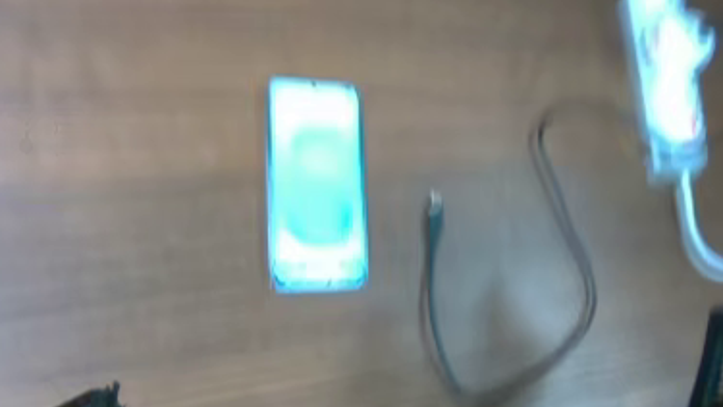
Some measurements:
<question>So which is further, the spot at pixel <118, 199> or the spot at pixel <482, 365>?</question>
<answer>The spot at pixel <482, 365></answer>
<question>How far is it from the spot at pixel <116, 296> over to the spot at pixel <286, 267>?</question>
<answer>Around 0.109 m</answer>
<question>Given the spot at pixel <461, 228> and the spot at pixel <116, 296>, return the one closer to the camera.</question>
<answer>The spot at pixel <116, 296></answer>
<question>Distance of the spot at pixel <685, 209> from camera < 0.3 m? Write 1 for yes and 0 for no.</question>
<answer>0</answer>
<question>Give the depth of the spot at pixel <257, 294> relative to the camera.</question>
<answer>Around 0.441 m</answer>
